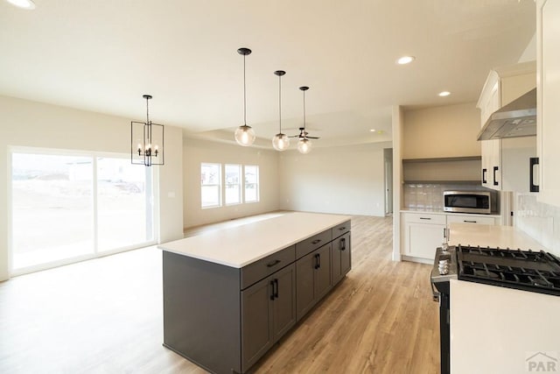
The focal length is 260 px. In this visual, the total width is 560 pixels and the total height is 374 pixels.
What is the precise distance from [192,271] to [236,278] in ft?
1.52

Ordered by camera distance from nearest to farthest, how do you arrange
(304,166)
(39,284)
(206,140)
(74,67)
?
(74,67) → (39,284) → (206,140) → (304,166)

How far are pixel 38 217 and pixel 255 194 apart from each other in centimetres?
694

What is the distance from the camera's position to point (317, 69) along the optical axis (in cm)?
301

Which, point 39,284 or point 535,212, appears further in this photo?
point 39,284

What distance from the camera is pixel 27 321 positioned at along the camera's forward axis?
8.84 feet

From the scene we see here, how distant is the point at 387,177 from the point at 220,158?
6.05 meters

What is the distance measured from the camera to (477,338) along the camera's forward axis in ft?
3.10

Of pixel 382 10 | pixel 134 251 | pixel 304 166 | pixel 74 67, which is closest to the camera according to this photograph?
pixel 382 10

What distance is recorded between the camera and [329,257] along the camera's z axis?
3.14 m

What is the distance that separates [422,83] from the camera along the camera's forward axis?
348 cm

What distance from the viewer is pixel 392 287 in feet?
11.3

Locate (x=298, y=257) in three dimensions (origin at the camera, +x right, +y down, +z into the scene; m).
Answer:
(0.18, 0.68, 2.47)

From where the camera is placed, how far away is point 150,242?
5844 mm

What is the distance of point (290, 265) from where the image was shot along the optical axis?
2.35 m

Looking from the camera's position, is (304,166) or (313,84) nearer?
(313,84)

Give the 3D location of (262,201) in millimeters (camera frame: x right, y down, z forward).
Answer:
(-742, 579, 10688)

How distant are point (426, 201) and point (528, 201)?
237cm

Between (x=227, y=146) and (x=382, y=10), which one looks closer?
(x=382, y=10)

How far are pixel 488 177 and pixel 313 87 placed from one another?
2304 millimetres

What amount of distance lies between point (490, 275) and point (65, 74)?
4445 mm

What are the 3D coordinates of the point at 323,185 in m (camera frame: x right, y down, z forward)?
(1.76, -0.07, 10.49)

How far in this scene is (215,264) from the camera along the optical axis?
1.89 metres
